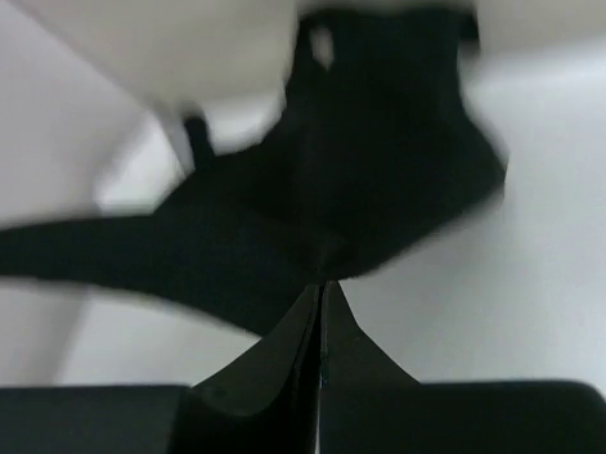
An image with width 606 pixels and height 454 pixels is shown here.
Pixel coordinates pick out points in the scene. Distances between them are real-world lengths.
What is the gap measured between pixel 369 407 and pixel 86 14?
0.870 metres

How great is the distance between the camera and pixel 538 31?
54.9 centimetres

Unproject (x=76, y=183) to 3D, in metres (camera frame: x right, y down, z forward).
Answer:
(-0.386, -0.075, 0.892)

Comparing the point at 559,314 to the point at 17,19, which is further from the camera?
the point at 17,19

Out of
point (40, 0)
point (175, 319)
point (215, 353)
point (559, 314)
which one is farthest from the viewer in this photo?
point (40, 0)

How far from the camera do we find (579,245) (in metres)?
0.449

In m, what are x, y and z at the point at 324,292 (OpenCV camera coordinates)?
(0.006, 0.018, 0.138)

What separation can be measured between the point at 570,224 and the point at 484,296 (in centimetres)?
10.6

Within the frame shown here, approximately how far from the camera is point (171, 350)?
2.258 feet

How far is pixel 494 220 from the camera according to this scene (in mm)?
505

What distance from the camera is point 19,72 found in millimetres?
810

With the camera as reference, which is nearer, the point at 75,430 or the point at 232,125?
the point at 75,430

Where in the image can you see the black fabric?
(364, 160)

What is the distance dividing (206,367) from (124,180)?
1.122 feet

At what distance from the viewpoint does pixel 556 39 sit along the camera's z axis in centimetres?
54.9

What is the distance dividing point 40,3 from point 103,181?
11.72 inches

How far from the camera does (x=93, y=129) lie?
91.4 centimetres

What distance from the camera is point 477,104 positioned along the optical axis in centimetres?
57.3
